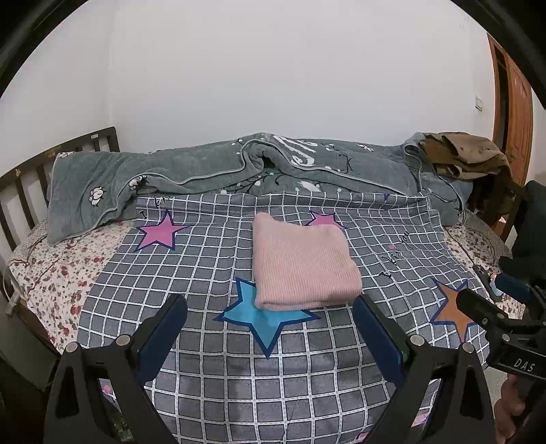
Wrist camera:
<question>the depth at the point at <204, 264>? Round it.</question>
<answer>I'd say 44 cm.</answer>
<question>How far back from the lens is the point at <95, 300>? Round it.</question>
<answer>It's about 32 cm away.</answer>
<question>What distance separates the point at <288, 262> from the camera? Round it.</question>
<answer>38 cm from the camera.</answer>
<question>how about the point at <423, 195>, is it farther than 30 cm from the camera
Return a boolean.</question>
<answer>True</answer>
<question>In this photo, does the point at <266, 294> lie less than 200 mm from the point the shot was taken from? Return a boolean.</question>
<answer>False</answer>
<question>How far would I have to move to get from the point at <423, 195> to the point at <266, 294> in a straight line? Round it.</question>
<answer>Roughly 68 cm.</answer>
